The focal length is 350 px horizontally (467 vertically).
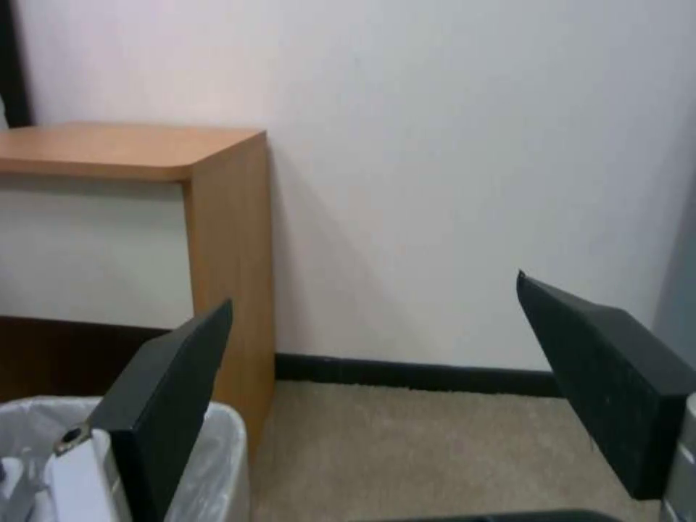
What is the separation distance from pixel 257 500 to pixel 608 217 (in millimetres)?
808

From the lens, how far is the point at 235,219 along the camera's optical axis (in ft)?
1.811

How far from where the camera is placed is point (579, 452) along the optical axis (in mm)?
733

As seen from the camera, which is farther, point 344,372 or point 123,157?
point 344,372

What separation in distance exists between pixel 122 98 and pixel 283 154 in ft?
1.119

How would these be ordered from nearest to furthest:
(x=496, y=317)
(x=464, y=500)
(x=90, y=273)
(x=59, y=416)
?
1. (x=59, y=416)
2. (x=90, y=273)
3. (x=464, y=500)
4. (x=496, y=317)

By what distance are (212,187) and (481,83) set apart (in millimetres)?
514

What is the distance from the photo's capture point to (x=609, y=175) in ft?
2.297

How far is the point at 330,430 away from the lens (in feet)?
2.485

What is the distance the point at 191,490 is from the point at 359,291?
1.659ft

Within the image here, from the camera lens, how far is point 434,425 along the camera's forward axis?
0.778m

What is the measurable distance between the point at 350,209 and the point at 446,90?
0.259 metres

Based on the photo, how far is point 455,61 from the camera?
0.664 meters

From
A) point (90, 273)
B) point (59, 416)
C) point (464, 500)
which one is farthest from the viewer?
point (464, 500)

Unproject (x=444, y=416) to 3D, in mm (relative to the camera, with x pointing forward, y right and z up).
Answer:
(801, 219, -263)

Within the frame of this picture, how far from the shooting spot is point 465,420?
79.2cm

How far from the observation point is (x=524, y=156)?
2.304 feet

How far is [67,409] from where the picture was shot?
0.347 meters

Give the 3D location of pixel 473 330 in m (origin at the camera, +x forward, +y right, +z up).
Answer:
(0.814, 0.291, -0.117)

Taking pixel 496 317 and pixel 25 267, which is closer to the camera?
pixel 25 267

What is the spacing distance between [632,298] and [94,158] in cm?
99.7

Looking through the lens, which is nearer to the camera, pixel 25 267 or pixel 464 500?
pixel 25 267

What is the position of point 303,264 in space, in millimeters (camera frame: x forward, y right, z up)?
(794, -100, -3)
